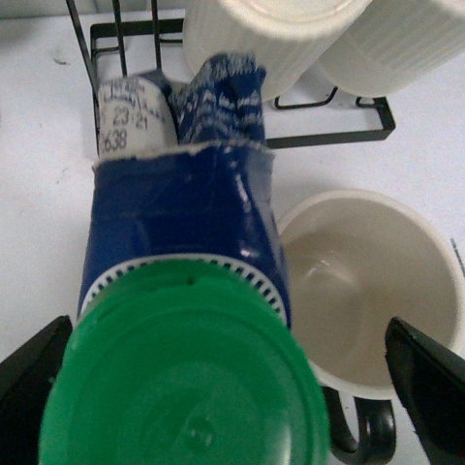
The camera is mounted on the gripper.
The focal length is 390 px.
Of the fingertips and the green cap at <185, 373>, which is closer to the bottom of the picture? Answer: the green cap at <185, 373>
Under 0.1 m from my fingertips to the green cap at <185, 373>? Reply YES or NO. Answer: YES
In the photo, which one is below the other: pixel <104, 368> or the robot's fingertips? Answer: pixel <104, 368>
